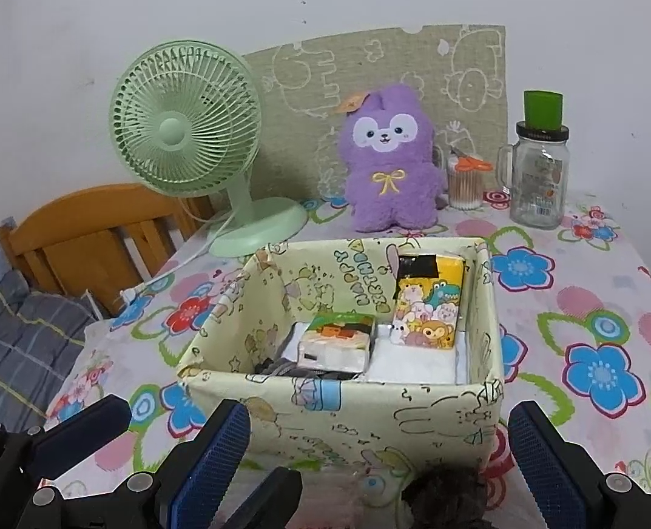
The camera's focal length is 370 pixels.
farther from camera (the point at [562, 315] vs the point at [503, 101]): The point at [503, 101].
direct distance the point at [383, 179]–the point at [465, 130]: 18.2 centimeters.
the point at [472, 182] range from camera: 50.6 centimeters.
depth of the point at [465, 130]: 54.1 centimeters.
